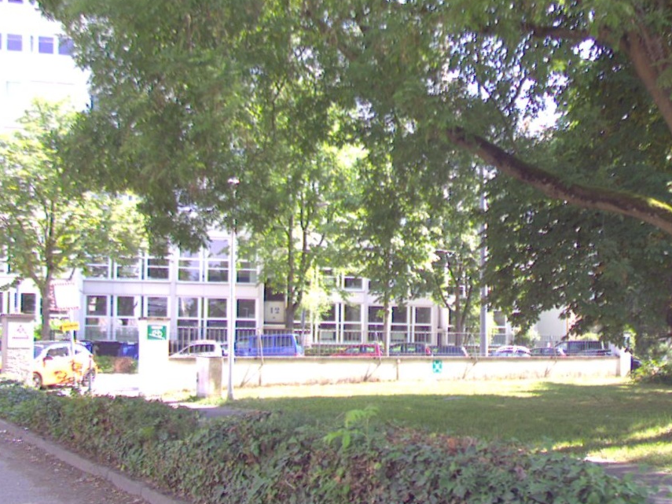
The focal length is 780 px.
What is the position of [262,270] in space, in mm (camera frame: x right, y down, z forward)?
(-4625, 1244, 51311)

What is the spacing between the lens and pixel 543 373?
26471mm

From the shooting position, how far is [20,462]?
9457mm

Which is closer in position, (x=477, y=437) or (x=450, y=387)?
(x=477, y=437)

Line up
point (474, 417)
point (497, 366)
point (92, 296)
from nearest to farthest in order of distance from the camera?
point (474, 417) → point (497, 366) → point (92, 296)

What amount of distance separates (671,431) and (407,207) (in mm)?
7499

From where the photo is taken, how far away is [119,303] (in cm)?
5510

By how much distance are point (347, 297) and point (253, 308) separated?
1079 cm

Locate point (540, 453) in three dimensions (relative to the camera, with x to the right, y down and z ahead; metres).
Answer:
(2.30, 2.19, 8.48)

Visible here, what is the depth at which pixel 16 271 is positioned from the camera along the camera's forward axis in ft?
130

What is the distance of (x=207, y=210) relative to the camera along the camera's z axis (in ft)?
49.0

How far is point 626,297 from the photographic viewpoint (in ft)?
43.3

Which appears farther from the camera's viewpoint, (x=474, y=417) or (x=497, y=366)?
(x=497, y=366)

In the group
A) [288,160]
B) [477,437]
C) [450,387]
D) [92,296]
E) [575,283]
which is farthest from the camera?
[92,296]

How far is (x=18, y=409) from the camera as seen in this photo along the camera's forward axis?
516 inches

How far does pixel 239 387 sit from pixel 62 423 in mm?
10041

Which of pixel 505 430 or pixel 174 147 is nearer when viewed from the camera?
pixel 174 147

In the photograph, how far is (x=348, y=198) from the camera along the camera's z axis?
1141 inches

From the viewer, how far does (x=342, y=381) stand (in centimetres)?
2198

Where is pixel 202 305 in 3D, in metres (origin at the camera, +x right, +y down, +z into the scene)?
(-8.37, 3.35, 50.79)

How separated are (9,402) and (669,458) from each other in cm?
1072

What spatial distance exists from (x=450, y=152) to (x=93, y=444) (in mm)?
5123

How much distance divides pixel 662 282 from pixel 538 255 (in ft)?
7.75
